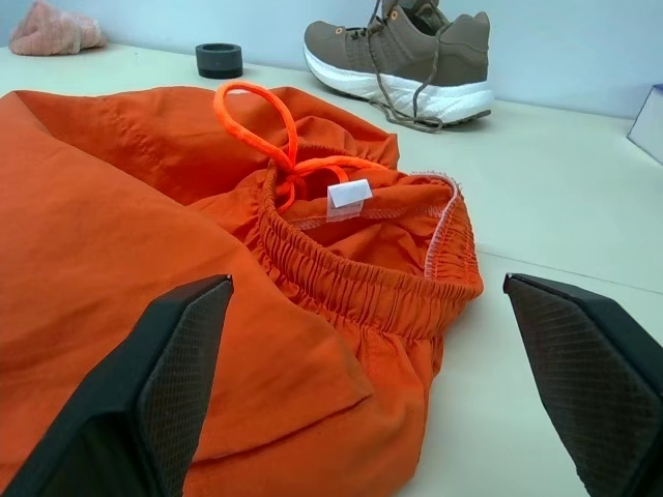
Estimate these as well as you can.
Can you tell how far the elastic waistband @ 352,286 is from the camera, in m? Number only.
0.169
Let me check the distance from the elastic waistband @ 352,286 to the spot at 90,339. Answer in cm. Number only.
9.5
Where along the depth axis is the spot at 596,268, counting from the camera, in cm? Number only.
24.9
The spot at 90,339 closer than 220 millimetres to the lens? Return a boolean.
True
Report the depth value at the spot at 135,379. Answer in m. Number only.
0.060
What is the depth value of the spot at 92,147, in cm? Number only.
21.4
